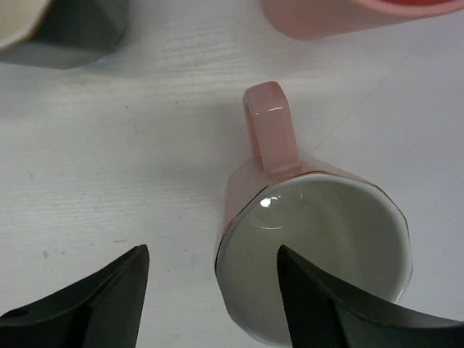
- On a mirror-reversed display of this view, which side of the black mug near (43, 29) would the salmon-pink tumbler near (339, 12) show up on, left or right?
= left
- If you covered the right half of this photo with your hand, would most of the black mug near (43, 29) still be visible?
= yes
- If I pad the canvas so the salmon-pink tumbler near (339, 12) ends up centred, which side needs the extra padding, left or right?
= right
